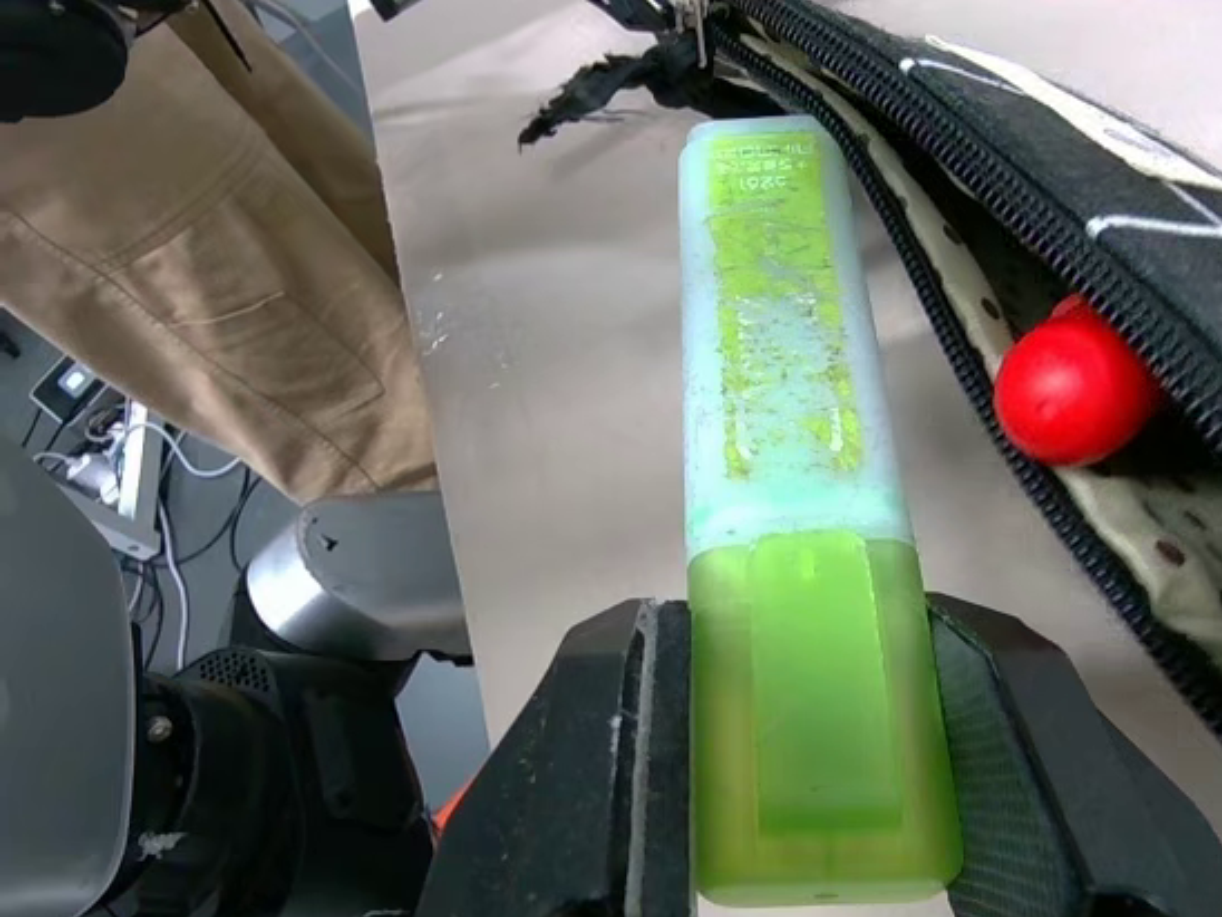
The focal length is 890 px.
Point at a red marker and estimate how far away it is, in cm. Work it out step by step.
Pixel: (1078, 380)
Edge pixels: (1018, 342), (1124, 448)
Apparent span = √((1124 − 1018)² + (448 − 342)²) = 150 px
Real span ≈ 1.9 cm
Distance = focal length × real span ÷ apparent span = 890 × 1.9 ÷ 150 = 11.3 cm
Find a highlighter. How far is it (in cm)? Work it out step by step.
Pixel: (801, 514)
Edge pixels: (684, 514), (905, 507)
Apparent span = √((905 − 684)² + (514 − 507)²) = 221 px
Real span ≈ 2.4 cm
Distance = focal length × real span ÷ apparent span = 890 × 2.4 ÷ 221 = 9.7 cm
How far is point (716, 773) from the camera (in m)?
0.079
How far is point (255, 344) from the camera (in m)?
0.771
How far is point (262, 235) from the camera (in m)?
0.722
